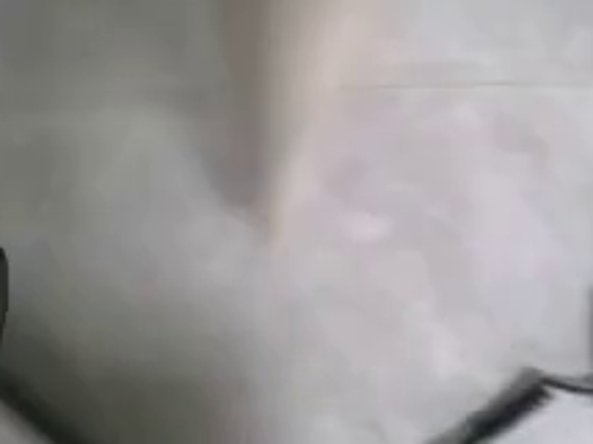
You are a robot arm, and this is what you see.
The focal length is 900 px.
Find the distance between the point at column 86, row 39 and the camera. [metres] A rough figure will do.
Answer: ~0.79 m
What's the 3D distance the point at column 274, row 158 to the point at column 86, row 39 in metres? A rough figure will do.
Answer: ~0.19 m
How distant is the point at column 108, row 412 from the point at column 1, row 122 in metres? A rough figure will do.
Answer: ~0.26 m
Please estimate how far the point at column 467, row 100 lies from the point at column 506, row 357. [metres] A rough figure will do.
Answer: ~0.23 m
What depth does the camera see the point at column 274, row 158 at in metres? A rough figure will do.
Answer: ~0.79 m
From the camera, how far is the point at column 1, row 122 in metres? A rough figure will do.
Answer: ~0.78 m
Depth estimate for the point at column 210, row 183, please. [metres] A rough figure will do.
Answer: ~0.78 m
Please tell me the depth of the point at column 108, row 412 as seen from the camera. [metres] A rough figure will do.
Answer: ~0.75 m
